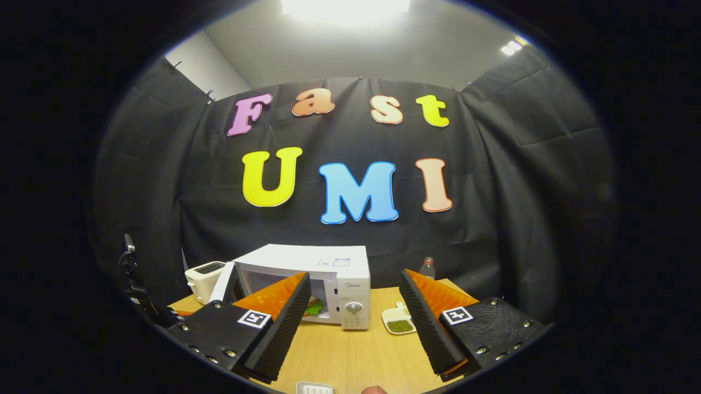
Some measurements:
- camera range to the spot at pixel [454, 110]: 83.3 cm
- the spot at pixel [209, 139] depth value: 76.0 cm
- the white boxy microwave oven at [354, 283] or the spot at pixel [342, 220] in front: The white boxy microwave oven at [354, 283]
- the spot at pixel [293, 209] range from camera: 76.2 cm
